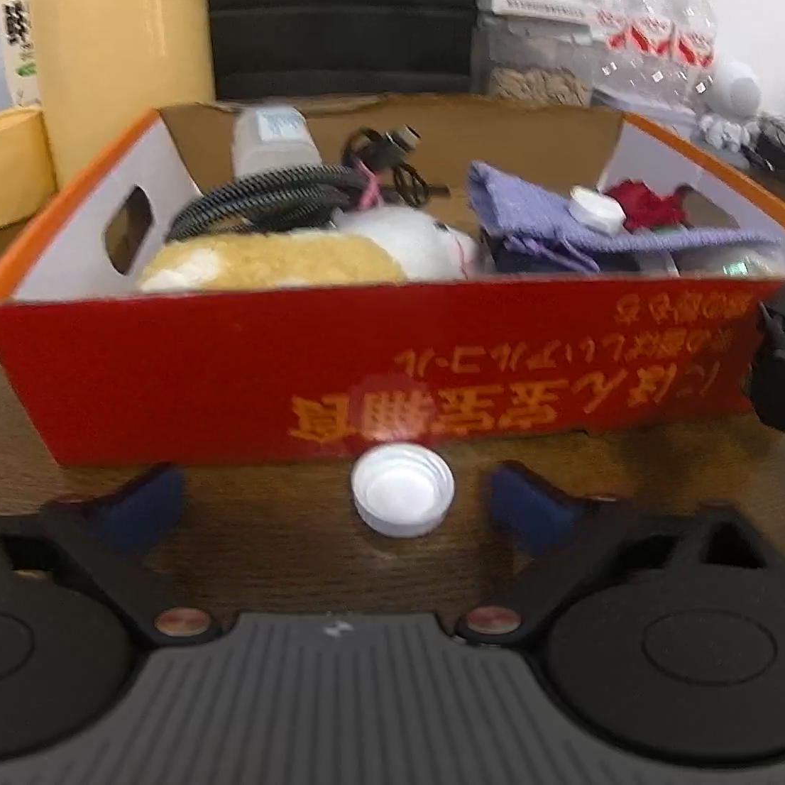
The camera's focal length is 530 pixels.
Query: If a plate must go to the left of both the purple pouch at 549,218 and the white bottle cap at 400,498 in the image, which one must it go beside, the purple pouch at 549,218 or the white bottle cap at 400,498?
Result: the white bottle cap
Query: Seen from the reverse side of a transparent slide of this photo, which side of the purple pouch at 549,218 is the plush toy at 272,264 on: left or right?
Result: right
Query: If your gaze crosses the photo side to side and lands on the white bottle cap at 400,498 earlier than the plush toy at 272,264, which edge is it heading toward, right or left?
Result: left
Query: In top-left-origin pixel coordinates, would checking whether the y of the plush toy at 272,264 exceeds the y of the white bottle cap at 400,498 return true?
Result: no
